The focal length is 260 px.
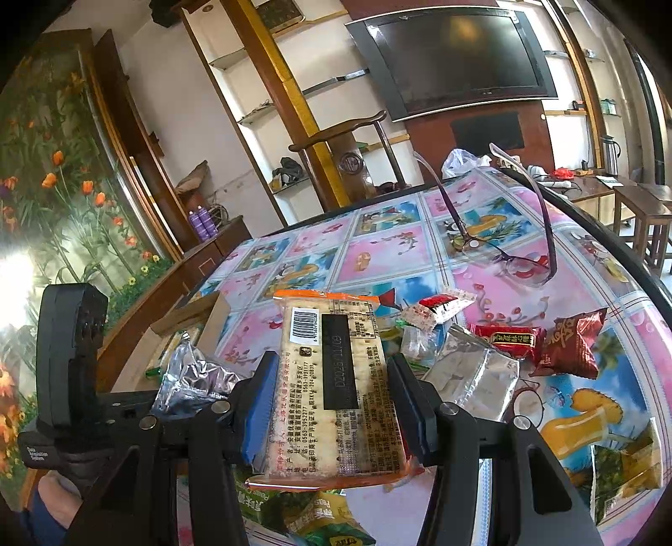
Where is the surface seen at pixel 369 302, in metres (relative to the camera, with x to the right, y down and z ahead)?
(0.023, 0.007, 0.158)

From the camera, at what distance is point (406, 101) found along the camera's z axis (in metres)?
1.09

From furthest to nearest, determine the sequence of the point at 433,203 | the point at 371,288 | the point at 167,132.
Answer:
the point at 167,132 > the point at 433,203 > the point at 371,288

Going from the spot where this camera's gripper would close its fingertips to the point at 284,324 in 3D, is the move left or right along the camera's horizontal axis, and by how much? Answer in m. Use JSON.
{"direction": "left", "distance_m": 0.026}

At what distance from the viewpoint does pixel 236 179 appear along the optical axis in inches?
63.33

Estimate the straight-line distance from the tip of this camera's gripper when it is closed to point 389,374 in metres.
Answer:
0.03

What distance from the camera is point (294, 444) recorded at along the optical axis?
85mm

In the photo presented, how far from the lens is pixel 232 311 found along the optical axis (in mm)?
418

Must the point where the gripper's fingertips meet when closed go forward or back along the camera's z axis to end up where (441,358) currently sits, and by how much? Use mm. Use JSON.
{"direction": "forward", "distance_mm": 31}

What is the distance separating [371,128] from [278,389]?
161.3cm

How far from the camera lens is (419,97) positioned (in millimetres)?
1062

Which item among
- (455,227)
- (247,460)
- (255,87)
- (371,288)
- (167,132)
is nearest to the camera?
(247,460)

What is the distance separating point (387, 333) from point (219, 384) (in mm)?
154

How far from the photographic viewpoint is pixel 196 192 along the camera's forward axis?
5.027 ft

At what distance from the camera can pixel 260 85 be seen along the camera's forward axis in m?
1.17

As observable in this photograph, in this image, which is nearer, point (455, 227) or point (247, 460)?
point (247, 460)

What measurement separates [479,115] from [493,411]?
5.611 ft

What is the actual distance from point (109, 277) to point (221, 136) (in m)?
1.17

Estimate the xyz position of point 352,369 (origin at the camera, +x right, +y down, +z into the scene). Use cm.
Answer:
(1.0, 3.7, 11.7)

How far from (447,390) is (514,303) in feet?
0.38

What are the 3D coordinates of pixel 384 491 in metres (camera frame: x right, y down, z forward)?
(0.033, 0.124, 0.121)

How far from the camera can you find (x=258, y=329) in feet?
1.09

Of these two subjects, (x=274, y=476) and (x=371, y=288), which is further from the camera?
(x=371, y=288)

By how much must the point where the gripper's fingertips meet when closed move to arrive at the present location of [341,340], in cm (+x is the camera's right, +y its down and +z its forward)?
(0.4, -1.1, 0.1)

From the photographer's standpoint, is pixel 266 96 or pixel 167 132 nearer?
pixel 266 96

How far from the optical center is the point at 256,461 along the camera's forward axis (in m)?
0.08

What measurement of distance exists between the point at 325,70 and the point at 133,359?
1.65 metres
